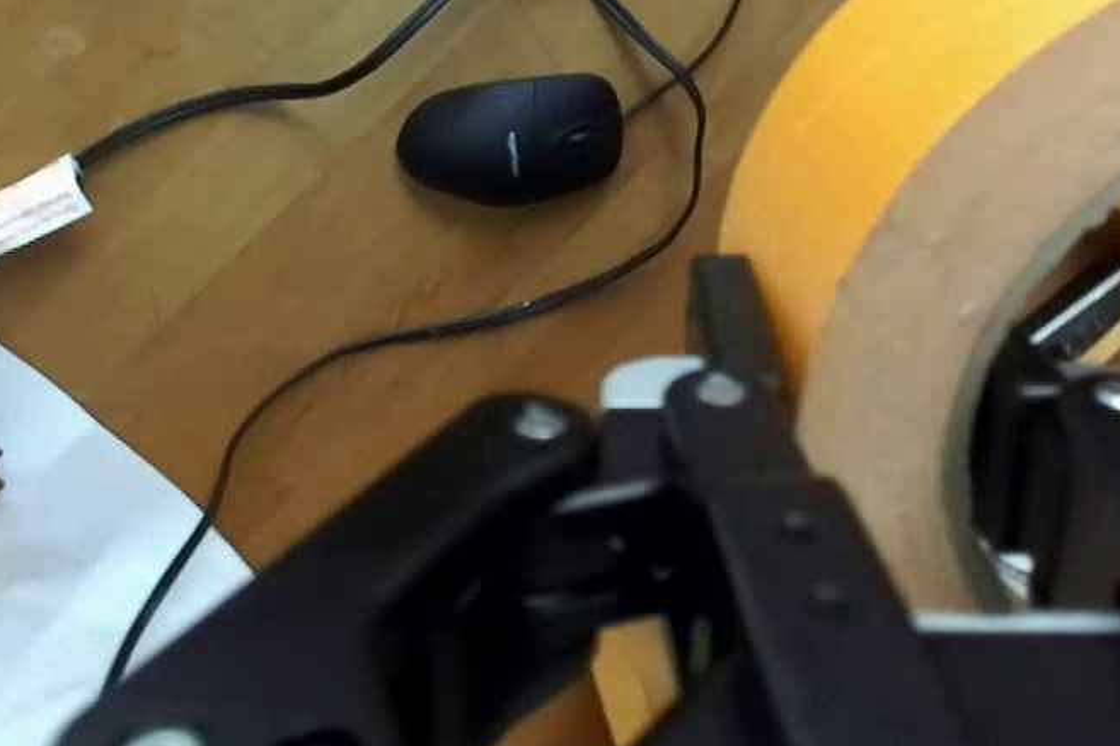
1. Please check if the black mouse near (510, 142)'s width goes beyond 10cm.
No
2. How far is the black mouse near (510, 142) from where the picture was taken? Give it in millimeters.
576mm
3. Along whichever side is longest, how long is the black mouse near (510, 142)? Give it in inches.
4.3in
